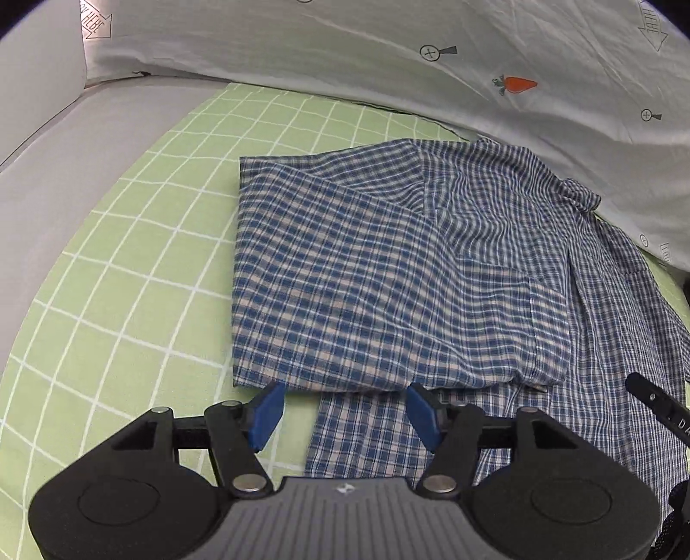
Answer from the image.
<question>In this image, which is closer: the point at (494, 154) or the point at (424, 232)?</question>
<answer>point at (424, 232)</answer>
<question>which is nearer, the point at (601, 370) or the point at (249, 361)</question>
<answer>point at (249, 361)</answer>
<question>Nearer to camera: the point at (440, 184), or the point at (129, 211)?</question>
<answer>point at (129, 211)</answer>
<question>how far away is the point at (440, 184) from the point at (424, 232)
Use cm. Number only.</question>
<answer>8.2</answer>
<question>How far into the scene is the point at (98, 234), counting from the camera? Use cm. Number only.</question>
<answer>19.9</answer>
